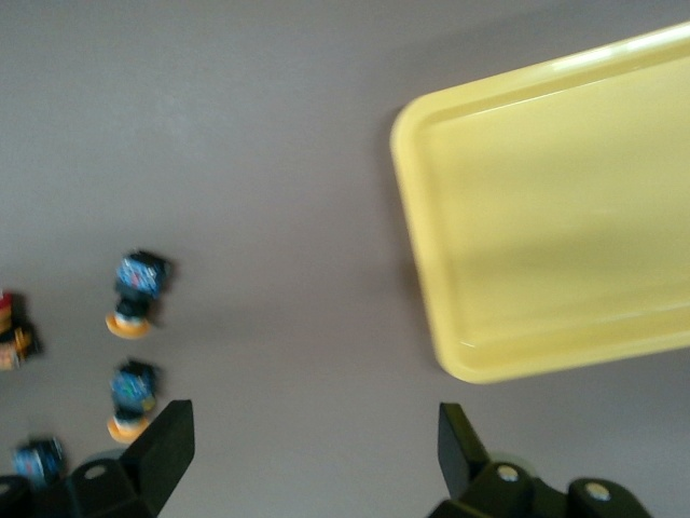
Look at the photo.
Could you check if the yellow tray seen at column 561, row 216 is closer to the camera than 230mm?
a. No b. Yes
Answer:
a
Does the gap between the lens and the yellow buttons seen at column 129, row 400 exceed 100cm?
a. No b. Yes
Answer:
a
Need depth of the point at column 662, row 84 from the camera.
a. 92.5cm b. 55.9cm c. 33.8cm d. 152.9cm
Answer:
c
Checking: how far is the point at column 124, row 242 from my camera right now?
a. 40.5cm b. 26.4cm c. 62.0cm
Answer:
a
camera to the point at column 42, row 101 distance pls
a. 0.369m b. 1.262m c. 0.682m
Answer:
a
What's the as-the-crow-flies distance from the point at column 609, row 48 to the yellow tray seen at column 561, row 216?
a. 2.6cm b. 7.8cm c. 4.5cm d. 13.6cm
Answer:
d
